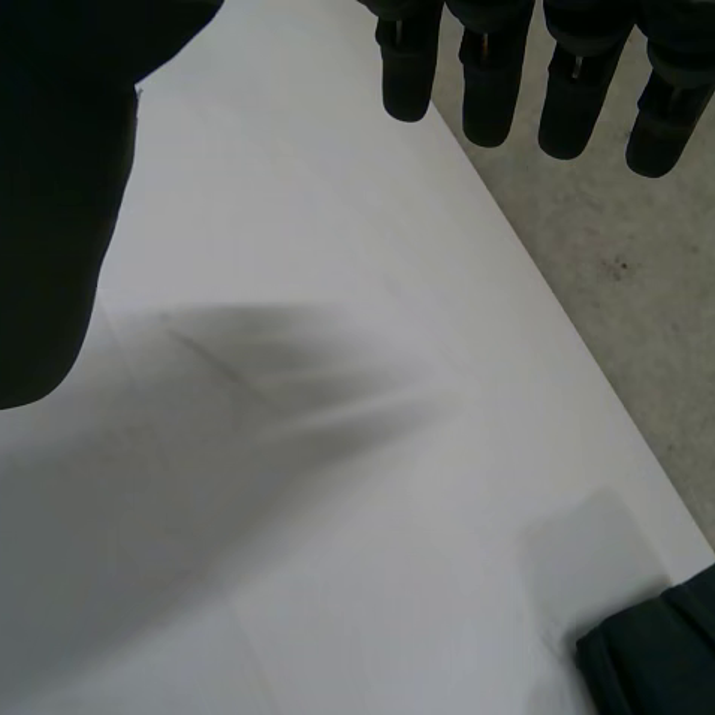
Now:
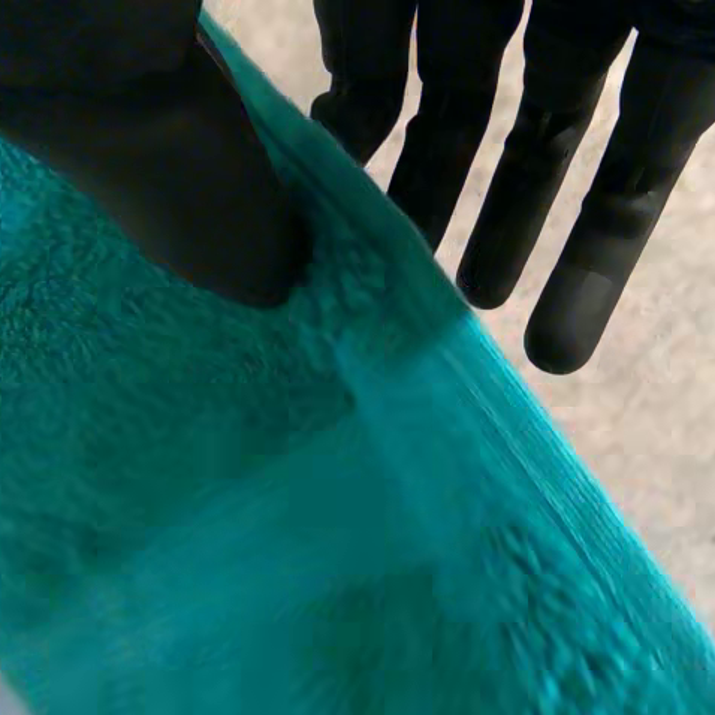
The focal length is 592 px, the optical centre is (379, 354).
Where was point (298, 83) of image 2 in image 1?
out of view
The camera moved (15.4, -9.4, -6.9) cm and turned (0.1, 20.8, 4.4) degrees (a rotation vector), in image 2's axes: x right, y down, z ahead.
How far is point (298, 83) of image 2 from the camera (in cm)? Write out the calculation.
Match in image 1: out of view, so can't triangulate
Depth ≈ 69.2 cm
